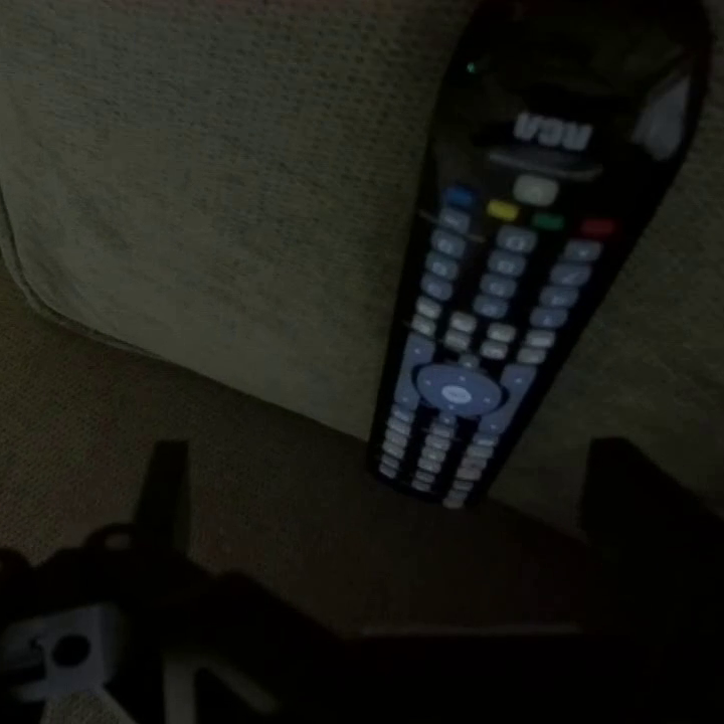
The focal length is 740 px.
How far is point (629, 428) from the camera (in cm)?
24.8
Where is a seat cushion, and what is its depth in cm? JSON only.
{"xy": [27, 413], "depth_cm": 38.3}
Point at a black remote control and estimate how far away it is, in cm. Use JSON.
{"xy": [572, 92], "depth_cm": 13.8}
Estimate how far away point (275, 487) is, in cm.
37.3
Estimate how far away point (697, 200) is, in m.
0.172
